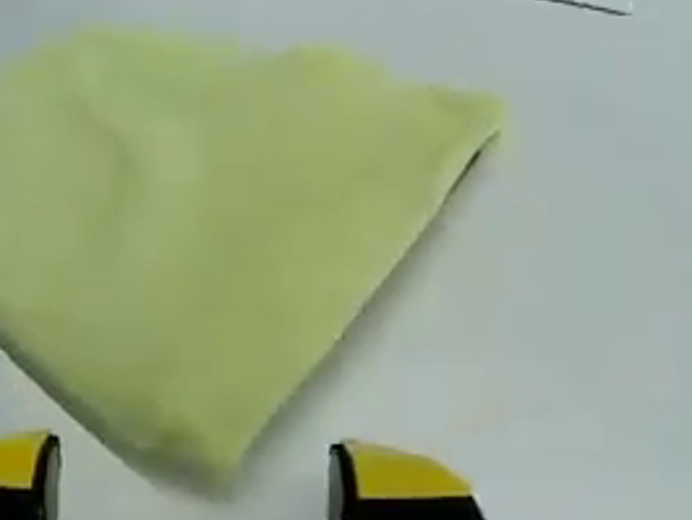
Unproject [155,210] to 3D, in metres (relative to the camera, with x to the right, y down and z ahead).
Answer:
(-0.073, -0.019, 0.202)

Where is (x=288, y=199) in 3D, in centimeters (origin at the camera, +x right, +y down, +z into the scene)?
(-2.1, -2.1, 19.6)

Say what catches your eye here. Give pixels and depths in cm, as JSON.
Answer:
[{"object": "garment", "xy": [171, 207], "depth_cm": 20.2}]

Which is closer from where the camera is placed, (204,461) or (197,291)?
(204,461)

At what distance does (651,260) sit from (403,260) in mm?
89

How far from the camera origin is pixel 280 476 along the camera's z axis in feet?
0.435

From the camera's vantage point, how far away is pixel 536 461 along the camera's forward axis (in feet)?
0.427

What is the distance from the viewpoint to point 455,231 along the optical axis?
191mm

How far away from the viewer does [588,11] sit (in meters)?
0.331

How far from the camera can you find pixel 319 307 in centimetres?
16.3

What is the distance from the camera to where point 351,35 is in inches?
12.66

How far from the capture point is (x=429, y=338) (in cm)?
16.0

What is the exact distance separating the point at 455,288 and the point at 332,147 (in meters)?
0.080

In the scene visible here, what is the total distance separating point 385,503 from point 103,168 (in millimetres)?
197

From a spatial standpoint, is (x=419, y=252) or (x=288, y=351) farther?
(x=419, y=252)

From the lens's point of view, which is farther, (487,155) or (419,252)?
(487,155)

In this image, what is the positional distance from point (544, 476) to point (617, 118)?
0.179 meters

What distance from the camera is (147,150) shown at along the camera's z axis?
23.2 cm
